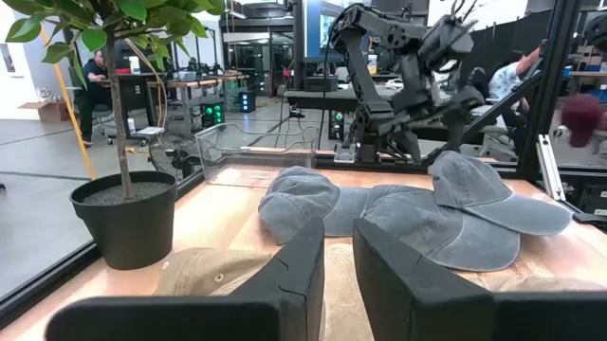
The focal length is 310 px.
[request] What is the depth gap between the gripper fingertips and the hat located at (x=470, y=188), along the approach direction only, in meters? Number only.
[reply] 0.301
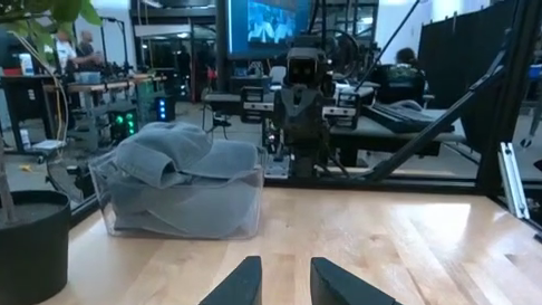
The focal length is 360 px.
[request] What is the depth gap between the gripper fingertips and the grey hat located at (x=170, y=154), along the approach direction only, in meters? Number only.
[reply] 0.397
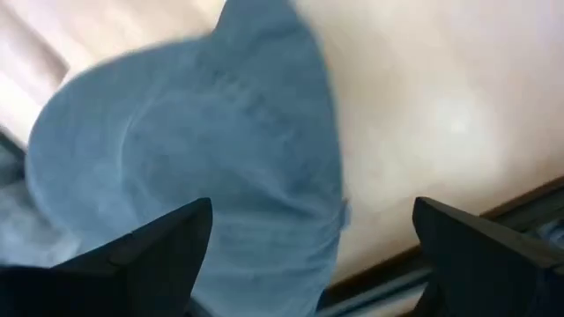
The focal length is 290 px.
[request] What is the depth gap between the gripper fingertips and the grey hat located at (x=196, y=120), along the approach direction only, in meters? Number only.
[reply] 0.082
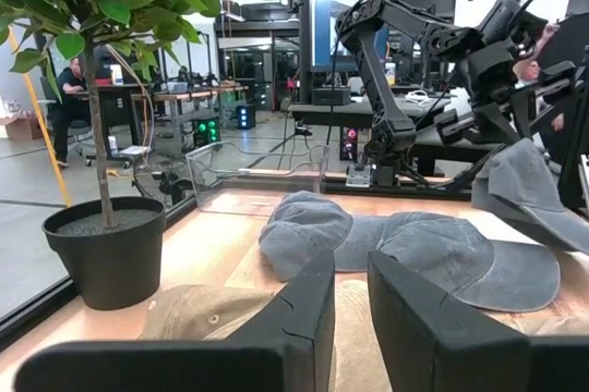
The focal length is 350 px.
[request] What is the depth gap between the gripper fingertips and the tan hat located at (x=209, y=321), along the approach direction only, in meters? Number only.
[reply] 0.125
